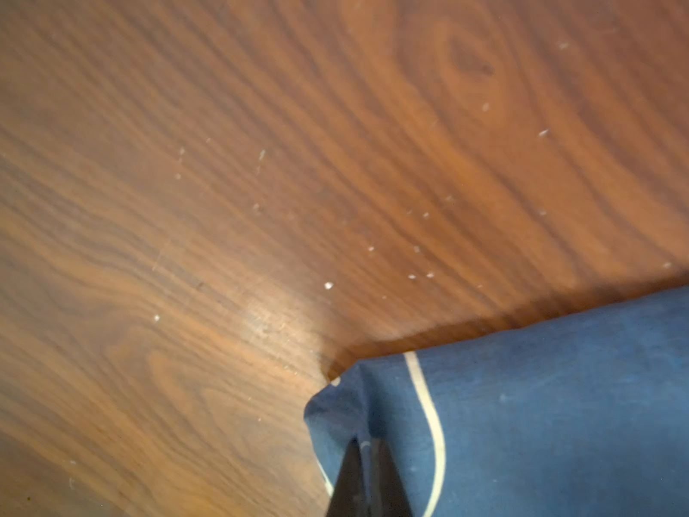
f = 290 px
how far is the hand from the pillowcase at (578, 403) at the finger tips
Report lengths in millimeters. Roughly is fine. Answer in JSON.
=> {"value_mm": 100}
